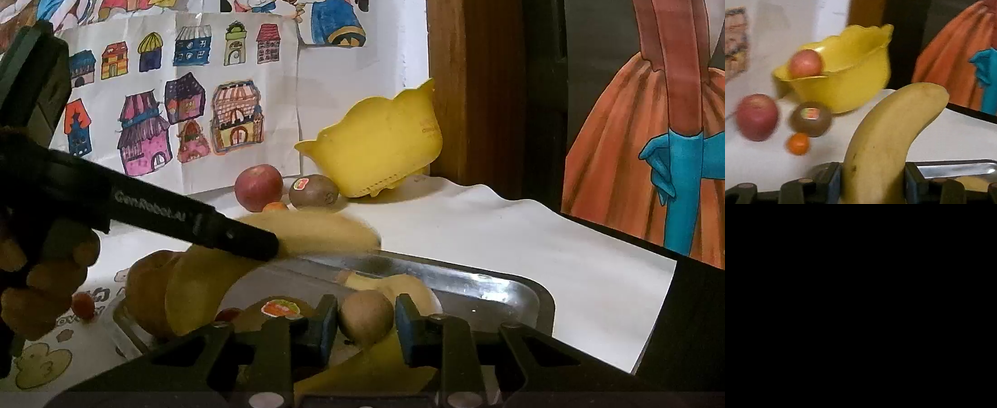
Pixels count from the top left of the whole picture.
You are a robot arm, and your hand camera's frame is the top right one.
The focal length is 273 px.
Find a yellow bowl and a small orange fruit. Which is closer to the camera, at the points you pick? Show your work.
Yellow bowl: at (847, 76), depth ≈ 40.4 cm
Small orange fruit: at (798, 143), depth ≈ 36.3 cm
Comparison: 36.3 < 40.4
Answer: small orange fruit
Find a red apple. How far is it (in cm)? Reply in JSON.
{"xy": [757, 116], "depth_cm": 35.4}
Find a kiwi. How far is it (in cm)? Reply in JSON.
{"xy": [810, 118], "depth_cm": 39.2}
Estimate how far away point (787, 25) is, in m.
0.478
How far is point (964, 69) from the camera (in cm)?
82.0
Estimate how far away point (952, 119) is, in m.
0.558
